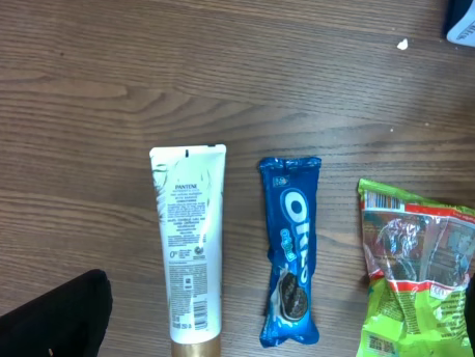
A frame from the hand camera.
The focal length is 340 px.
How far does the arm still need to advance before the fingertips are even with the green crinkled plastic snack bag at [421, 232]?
195 mm
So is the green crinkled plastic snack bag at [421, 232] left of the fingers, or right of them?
right
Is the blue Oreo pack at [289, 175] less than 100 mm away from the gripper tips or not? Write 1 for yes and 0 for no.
0
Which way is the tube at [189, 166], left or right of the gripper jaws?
left
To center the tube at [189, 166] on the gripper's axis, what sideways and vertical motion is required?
left by 95 mm; down by 73 mm
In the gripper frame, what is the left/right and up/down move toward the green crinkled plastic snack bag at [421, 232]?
right by 134 mm; down by 123 mm
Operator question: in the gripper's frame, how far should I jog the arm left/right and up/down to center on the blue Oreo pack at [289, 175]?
right by 7 mm; down by 76 mm
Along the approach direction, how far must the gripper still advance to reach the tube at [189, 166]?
236 mm
